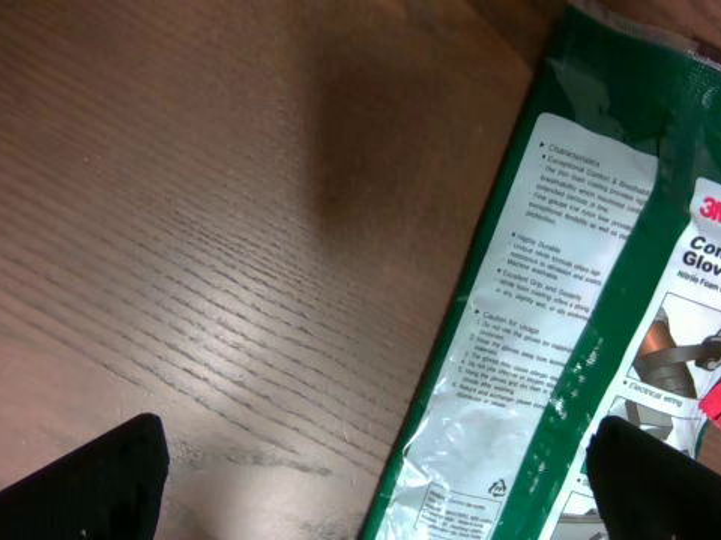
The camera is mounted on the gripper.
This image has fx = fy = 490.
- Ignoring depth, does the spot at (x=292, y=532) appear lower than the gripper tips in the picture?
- Yes.
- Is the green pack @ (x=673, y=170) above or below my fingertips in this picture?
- Above.
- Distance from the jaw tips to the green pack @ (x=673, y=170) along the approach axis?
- Approx. 11.6 centimeters.
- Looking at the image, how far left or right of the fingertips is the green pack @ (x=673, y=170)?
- 11.7 centimeters to the right.
